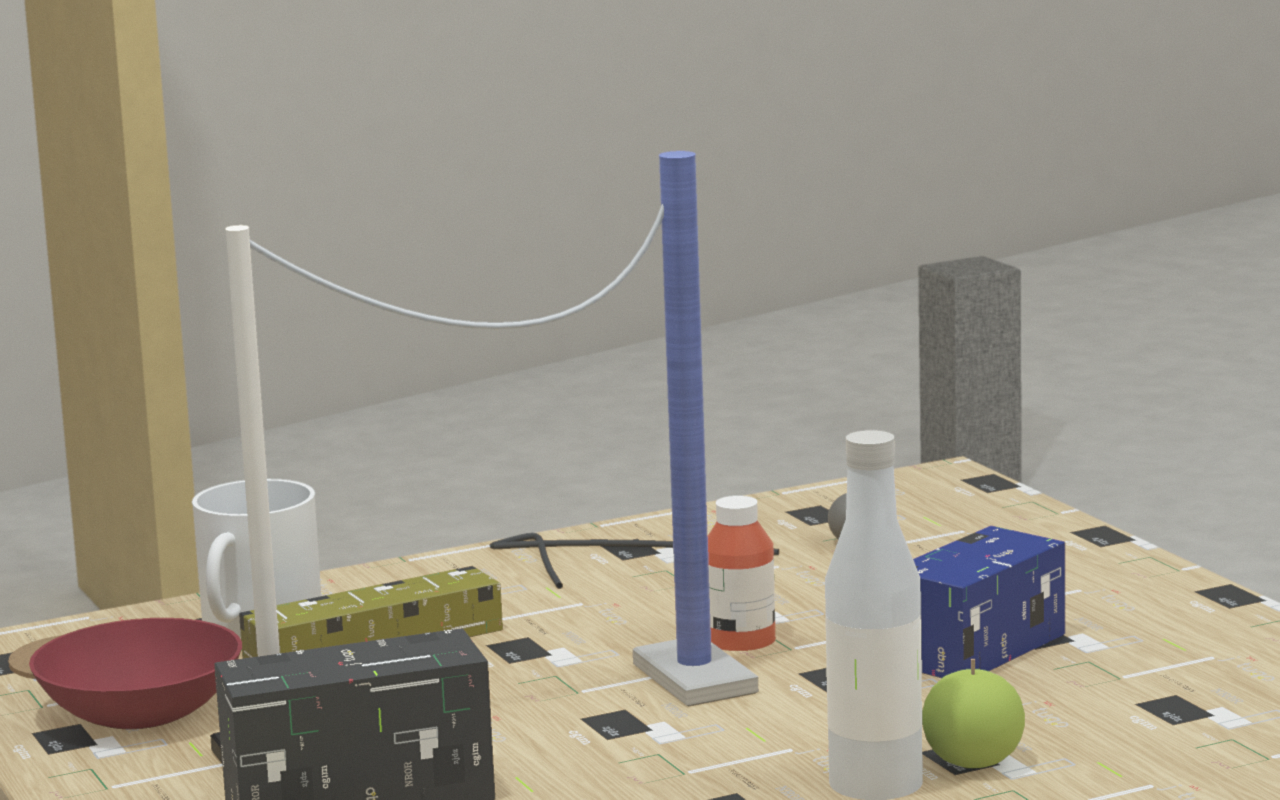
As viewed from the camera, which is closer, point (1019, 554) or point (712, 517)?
point (1019, 554)

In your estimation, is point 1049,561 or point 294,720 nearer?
point 294,720

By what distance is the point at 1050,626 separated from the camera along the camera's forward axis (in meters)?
2.148

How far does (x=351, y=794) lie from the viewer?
187.7 centimetres

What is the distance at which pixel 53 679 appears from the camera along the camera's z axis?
2.082 meters

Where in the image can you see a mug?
(233, 548)

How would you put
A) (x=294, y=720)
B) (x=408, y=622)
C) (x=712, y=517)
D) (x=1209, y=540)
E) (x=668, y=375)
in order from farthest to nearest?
(x=1209, y=540) > (x=712, y=517) > (x=408, y=622) > (x=668, y=375) > (x=294, y=720)

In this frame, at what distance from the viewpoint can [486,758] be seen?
6.232ft

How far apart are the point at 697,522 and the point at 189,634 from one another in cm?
37.9

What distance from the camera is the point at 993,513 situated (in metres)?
2.448

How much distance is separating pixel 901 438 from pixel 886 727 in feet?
10.947

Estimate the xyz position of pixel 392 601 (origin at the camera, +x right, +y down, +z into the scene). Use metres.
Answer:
(-0.181, 0.147, 2.174)

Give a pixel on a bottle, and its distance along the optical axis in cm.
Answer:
(873,636), 185.7 cm

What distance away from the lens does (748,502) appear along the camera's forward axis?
2.152 metres

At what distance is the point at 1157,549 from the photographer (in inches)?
92.27

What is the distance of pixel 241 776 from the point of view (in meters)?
1.852

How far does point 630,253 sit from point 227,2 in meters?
1.052

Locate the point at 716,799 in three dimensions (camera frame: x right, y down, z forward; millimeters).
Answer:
(49, 255, 1897)

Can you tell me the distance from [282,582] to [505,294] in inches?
137.17
